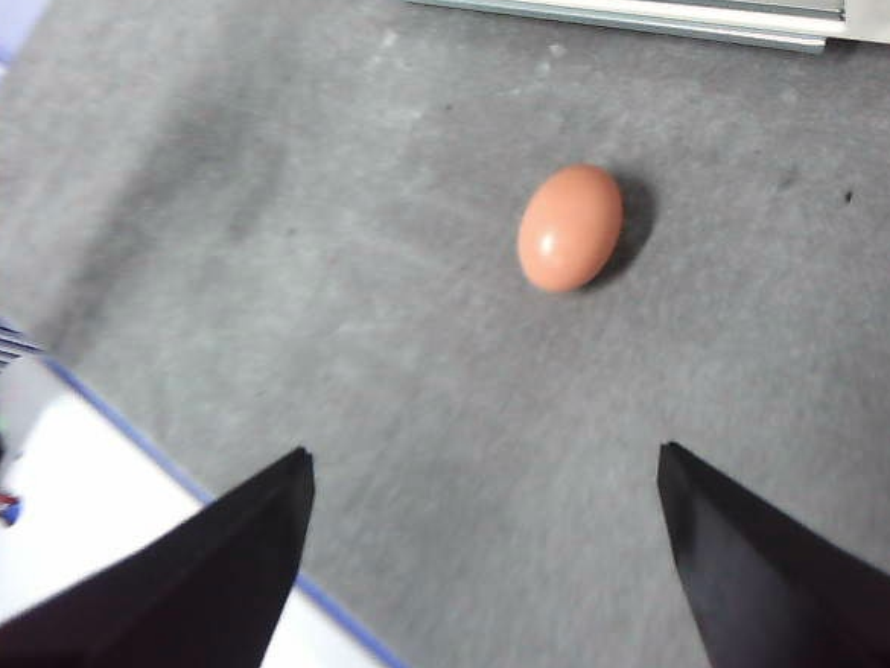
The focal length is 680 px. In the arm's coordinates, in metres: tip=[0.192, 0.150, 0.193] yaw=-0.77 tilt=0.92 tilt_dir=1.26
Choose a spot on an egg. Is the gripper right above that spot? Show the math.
Egg: pixel (569, 232)
Spot straight below the gripper: (713, 547)
Error right in the picture ~ -0.033 m
Error up in the picture ~ 0.122 m
Picture right, in the arm's axes = (cos(yaw), sin(yaw)) = (cos(-0.77), sin(-0.77)) = (0.718, -0.696)
Picture up, in the arm's axes = (-sin(yaw), cos(yaw)) = (0.696, 0.718)
Move = error right * picture right + error up * picture up = -0.033 * (0.718, -0.696) + 0.122 * (0.696, 0.718) = (0.061, 0.111) m
Target = tip + move = (0.192, 0.150) + (0.061, 0.111) = (0.253, 0.261) m
Length of the move = sqrt(0.061**2 + 0.111**2) = 0.127 m
Lined up (within 0.02 m)? 0.127 >= 0.02, so no
